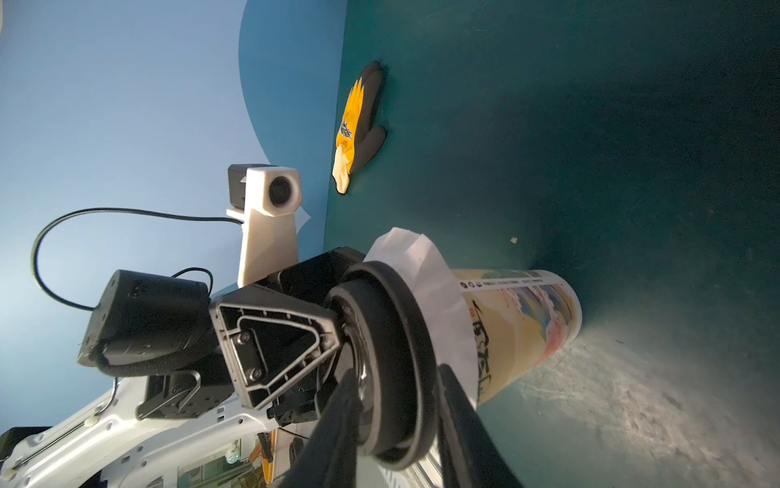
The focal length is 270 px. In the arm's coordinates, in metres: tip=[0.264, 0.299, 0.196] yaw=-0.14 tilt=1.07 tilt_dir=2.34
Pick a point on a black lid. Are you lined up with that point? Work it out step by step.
Black lid: pixel (380, 338)
Spot straight below the gripper: (476, 373)
Offset right in the picture: about -0.020 m
Offset up in the picture: about 0.014 m
Picture right, in the arm's axes = (cos(yaw), sin(yaw)) = (cos(-0.14), sin(-0.14)) = (0.990, -0.140)
Picture up, in the arm's axes = (-sin(yaw), cos(yaw)) = (0.140, 0.990)
Move = offset right * picture right + offset up * picture up = -0.020 * (0.990, -0.140) + 0.014 * (0.140, 0.990) = (-0.018, 0.017) m
New position = tip + move = (0.264, 0.299) + (-0.018, 0.017) = (0.246, 0.316) m
Distance to move = sqrt((-0.018)^2 + 0.017^2) = 0.025 m
Lined up (within 0.02 m)? 0.025 >= 0.02, so no
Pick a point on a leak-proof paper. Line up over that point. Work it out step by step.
Leak-proof paper: pixel (443, 295)
Spot straight below the gripper: (476, 373)
Offset right in the picture: about -0.009 m
Offset up in the picture: about 0.030 m
Picture right, in the arm's axes = (cos(yaw), sin(yaw)) = (cos(-0.14), sin(-0.14)) = (0.990, -0.140)
Picture up, in the arm's axes = (-sin(yaw), cos(yaw)) = (0.140, 0.990)
Move = offset right * picture right + offset up * picture up = -0.009 * (0.990, -0.140) + 0.030 * (0.140, 0.990) = (-0.005, 0.031) m
New position = tip + move = (0.264, 0.299) + (-0.005, 0.031) = (0.259, 0.330) m
Distance to move = sqrt((-0.005)^2 + 0.031^2) = 0.031 m
Lined up already (within 0.02 m)? 0.031 >= 0.02, so no
